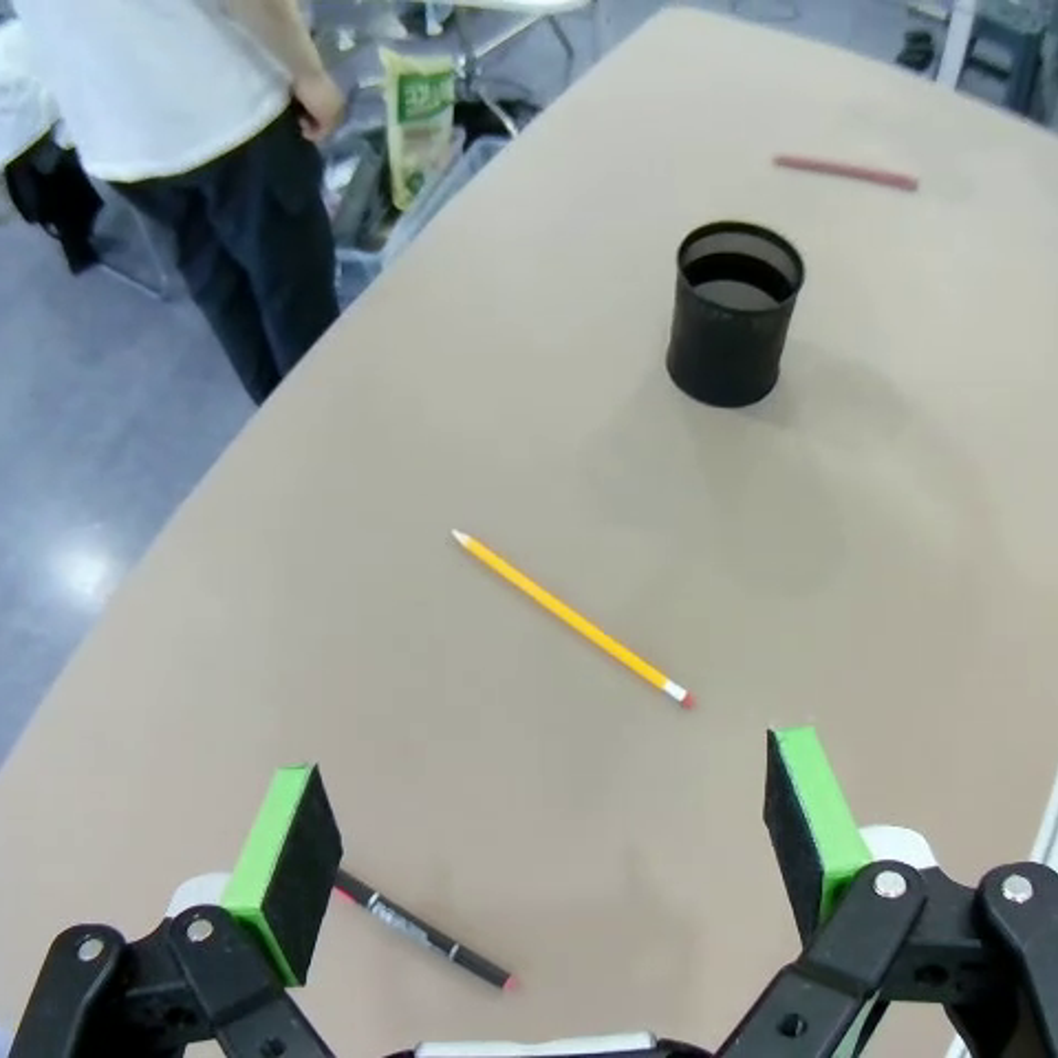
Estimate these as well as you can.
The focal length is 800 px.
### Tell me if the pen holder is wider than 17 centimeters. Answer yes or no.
no

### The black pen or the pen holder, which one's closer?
black pen

